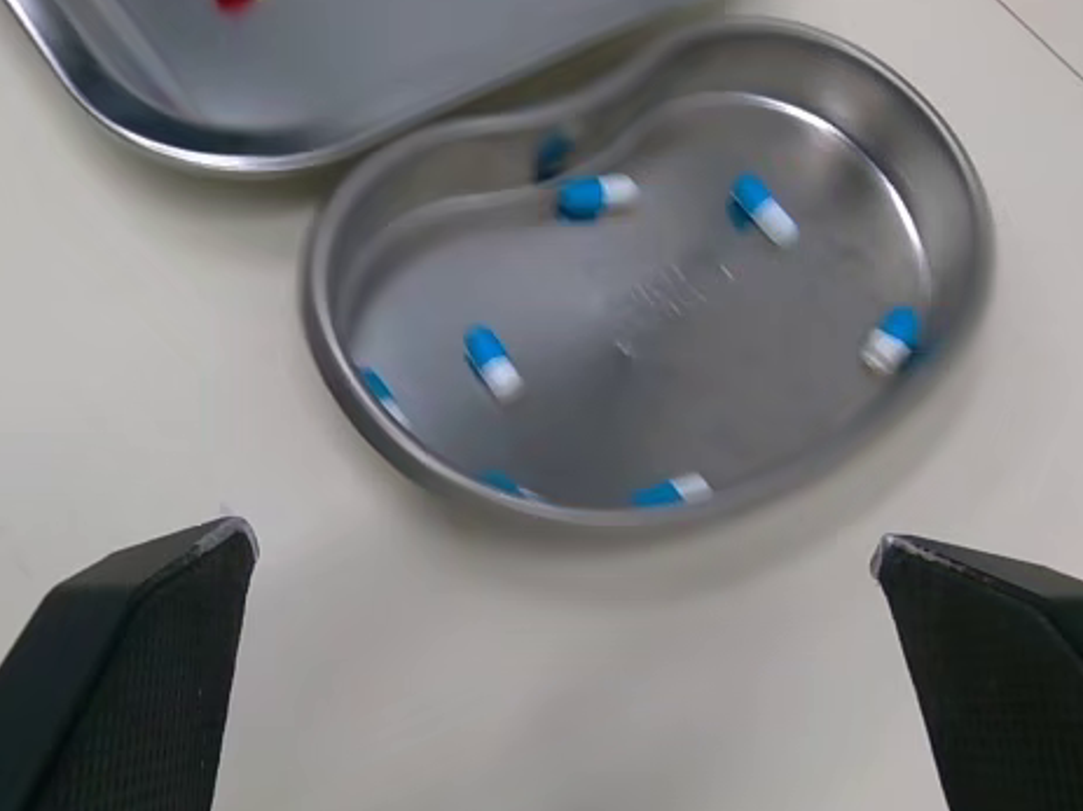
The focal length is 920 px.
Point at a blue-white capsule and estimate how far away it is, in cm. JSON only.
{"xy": [752, 202], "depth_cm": 24.4}
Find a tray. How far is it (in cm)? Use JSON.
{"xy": [679, 347], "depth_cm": 22.7}
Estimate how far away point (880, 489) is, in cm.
21.9
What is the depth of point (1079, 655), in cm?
6.8
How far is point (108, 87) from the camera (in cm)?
20.7
